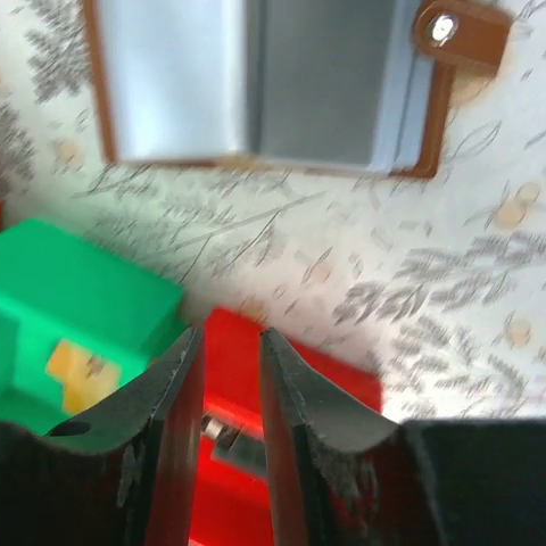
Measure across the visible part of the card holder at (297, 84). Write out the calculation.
True size ≈ 15.0 cm
Edge pixels: (94, 88), (451, 88)
Size in the image = 451 − 94 = 357 px
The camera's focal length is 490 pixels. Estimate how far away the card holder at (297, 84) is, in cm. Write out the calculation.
Depth = focal length × true size ÷ size in the image = 490 × 15.0 ÷ 357 = 20.6 cm
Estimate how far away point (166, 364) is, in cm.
11.0
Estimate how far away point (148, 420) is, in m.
0.08
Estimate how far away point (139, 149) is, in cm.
22.5
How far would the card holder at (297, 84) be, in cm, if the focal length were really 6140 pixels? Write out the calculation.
Depth = focal length × true size ÷ size in the image = 6140 × 15.0 ÷ 357 = 258.0 cm
